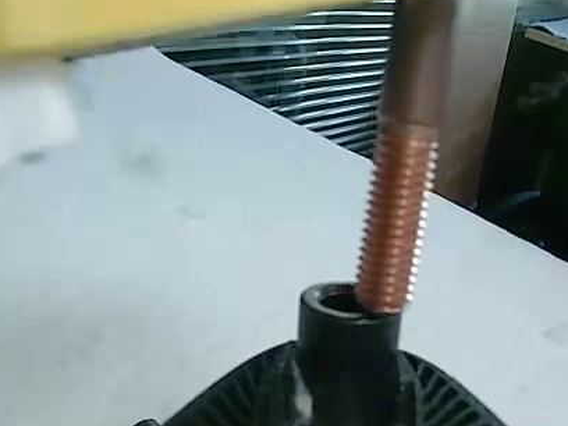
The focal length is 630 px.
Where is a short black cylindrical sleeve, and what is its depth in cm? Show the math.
Location: (344, 407)
Edge pixels: (293, 382), (400, 395)
Span in the image = sqrt((400 - 293)**2 + (395 - 382)**2) = 108 px
Actual span ~ 2.1 cm
Depth = focal length * actual span / span in the image = 630 * 2.1 / 108 = 12.2 cm
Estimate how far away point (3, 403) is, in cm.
26.0
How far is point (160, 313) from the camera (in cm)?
32.5
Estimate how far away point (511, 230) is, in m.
0.732
